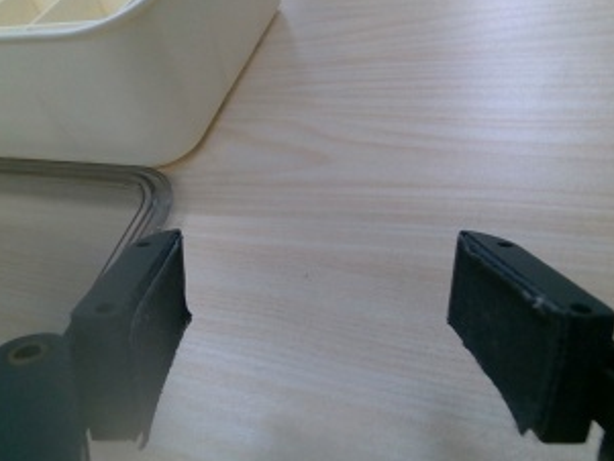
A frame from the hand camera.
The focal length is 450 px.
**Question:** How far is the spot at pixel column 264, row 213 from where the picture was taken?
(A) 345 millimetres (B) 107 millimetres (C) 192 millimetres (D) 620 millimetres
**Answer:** C

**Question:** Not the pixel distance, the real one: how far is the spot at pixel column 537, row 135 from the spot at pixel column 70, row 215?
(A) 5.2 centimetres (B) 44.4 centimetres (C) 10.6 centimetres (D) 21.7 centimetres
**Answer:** D

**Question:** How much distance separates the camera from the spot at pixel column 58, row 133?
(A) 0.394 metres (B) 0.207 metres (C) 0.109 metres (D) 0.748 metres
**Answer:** B

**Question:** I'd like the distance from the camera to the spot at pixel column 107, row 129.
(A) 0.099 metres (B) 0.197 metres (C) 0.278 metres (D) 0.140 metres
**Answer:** B

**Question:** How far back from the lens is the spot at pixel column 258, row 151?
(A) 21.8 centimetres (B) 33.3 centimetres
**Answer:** A

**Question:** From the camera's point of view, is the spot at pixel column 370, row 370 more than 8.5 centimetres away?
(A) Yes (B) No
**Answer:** A

